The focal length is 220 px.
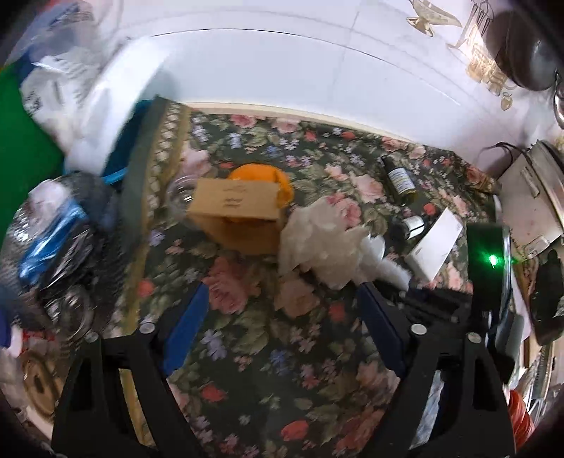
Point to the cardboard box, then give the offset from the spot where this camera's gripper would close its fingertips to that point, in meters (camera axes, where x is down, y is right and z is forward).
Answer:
[240,211], offset (-0.047, -0.033, 0.038)

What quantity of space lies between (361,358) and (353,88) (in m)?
0.350

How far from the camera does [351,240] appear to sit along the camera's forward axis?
0.606 ft

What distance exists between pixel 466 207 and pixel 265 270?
1.455 feet

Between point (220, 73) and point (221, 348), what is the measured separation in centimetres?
33.3

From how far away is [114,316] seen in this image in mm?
149

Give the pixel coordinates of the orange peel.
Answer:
(268, 176)

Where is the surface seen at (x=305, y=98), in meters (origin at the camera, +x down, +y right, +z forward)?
(-0.193, 0.034, 0.282)

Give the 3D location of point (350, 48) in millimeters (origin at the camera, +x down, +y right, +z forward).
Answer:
(-240, 91, 205)

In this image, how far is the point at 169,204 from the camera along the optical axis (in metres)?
0.201

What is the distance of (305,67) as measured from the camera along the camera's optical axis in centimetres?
23.8

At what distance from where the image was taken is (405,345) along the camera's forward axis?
0.064m

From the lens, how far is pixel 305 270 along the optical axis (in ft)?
0.693

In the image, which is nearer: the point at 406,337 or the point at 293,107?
the point at 406,337

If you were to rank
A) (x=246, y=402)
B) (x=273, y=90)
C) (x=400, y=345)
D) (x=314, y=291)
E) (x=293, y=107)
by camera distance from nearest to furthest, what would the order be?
1. (x=400, y=345)
2. (x=246, y=402)
3. (x=314, y=291)
4. (x=273, y=90)
5. (x=293, y=107)

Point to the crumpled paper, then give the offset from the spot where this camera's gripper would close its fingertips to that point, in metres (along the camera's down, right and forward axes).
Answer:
[317, 240], offset (-0.024, 0.030, 0.048)

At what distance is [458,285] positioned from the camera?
0.788 feet

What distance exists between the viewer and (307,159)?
302 millimetres

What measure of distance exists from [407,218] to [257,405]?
0.283 meters

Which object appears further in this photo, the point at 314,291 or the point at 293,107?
the point at 293,107
